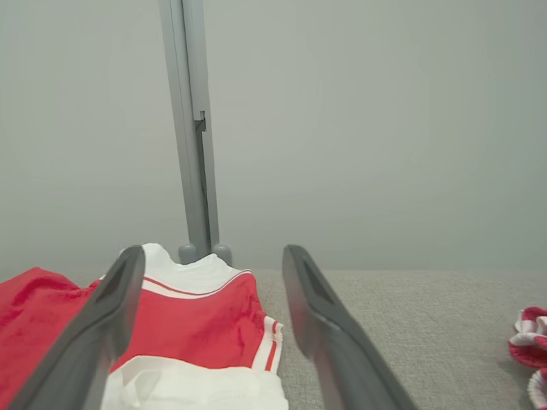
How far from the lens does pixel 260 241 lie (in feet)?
2.295

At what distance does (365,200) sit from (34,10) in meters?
0.684

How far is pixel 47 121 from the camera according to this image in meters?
0.610

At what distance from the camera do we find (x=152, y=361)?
0.207 m

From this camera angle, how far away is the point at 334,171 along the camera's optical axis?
648 mm

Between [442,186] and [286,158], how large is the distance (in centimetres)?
27.3

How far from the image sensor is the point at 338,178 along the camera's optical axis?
654mm

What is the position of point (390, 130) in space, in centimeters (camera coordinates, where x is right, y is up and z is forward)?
(18.9, 12.3, 62.5)

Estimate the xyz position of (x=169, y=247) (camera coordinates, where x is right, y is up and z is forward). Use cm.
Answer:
(-22.4, -9.1, 70.8)

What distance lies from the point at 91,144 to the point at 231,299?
517 mm

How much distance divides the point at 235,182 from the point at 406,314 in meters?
0.419

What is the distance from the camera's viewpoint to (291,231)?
2.262 feet

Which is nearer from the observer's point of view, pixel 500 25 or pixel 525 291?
pixel 525 291

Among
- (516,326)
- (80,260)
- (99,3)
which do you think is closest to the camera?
(516,326)

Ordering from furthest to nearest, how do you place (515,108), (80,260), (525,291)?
(80,260), (515,108), (525,291)

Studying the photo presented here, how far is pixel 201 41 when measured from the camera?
574 millimetres

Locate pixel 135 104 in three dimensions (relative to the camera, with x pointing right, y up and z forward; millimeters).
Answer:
(-256, 188, 607)

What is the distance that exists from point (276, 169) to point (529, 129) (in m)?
0.404

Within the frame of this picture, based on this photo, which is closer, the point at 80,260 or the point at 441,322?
the point at 441,322

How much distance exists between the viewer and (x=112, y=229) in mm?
692

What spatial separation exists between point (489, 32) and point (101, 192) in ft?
2.338

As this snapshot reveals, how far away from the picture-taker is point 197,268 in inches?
15.17

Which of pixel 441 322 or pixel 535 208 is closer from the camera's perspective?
pixel 441 322
